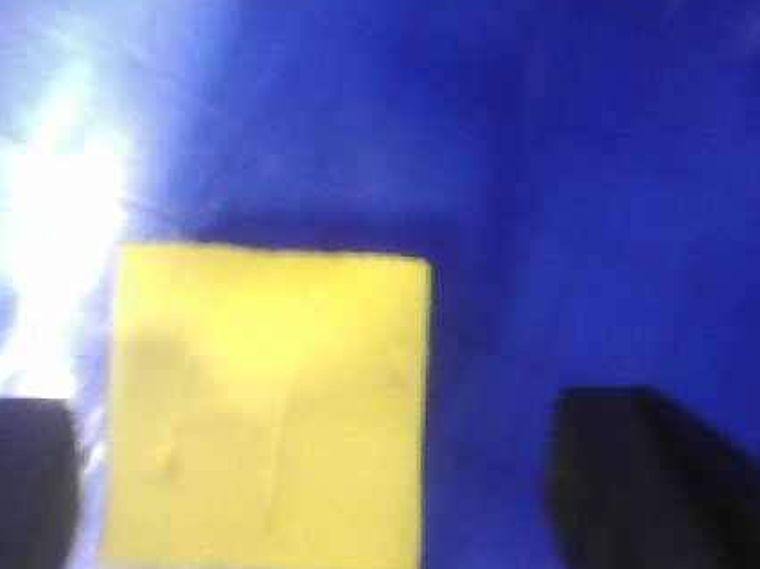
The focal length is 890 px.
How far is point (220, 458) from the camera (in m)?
0.156
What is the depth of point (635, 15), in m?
0.219
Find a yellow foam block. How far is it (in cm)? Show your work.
Pixel: (268, 370)
Opposite edges: (111, 408), (421, 427)
Apparent size = √((421 − 111)² + (427 − 408)²) = 311 px
Actual size ≈ 5.5 cm
Depth = focal length × actual size ÷ apparent size = 890 × 5.5 ÷ 311 = 15.7 cm
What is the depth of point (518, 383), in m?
0.205
